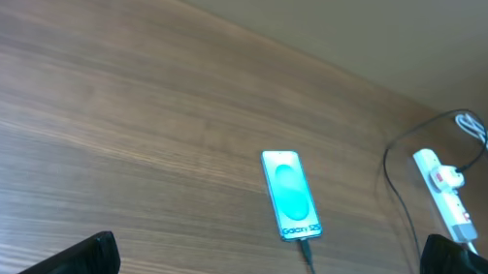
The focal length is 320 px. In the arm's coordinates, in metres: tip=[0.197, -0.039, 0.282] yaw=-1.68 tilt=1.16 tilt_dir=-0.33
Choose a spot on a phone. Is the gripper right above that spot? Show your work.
Phone: at (288, 186)
Going straight down, the gripper lands: below the image
Offset right in the image: about 0.169 m
Offset up in the image: about 0.207 m
Image right, in the arm's axes = (cos(yaw), sin(yaw)) = (cos(-1.68), sin(-1.68)) = (-0.109, -0.994)
Image up, in the arm's axes = (-sin(yaw), cos(yaw)) = (0.994, -0.109)
Move = offset right * image right + offset up * image up = 0.169 * (-0.109, -0.994) + 0.207 * (0.994, -0.109) = (0.187, -0.191) m
Goal = tip + move = (0.197, -0.039) + (0.187, -0.191) = (0.384, -0.230) m
Length of the move = sqrt(0.187^2 + (-0.191)^2) = 0.267 m
Lined up (within 0.02 m)? 0.267 >= 0.02, so no
